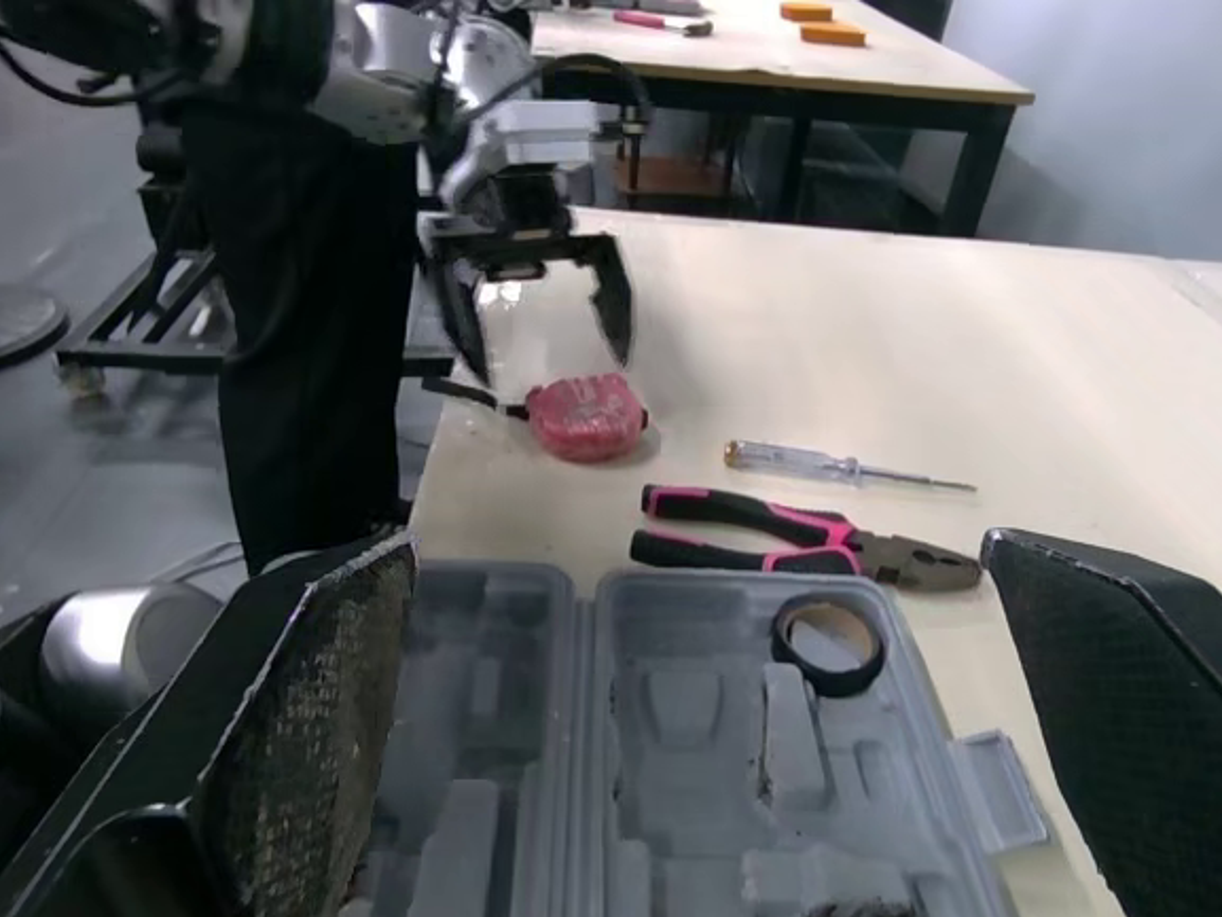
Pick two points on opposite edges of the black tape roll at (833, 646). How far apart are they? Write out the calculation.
Physical size ≈ 4.4 cm
Endpoints: (782, 605), (873, 679)
Size in the image = sqrt((873 - 782)^2 + (679 - 605)^2) = 117 px
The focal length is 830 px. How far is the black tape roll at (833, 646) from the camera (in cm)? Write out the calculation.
Distance from the camera = focal length * physical size / size in the image = 830 * 4.4 / 117 = 31.2 cm
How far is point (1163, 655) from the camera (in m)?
0.069
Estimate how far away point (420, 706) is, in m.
0.281
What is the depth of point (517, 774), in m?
0.260
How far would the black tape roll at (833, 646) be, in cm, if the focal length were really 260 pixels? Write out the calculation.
Distance from the camera = focal length * physical size / size in the image = 260 * 4.4 / 117 = 9.8 cm
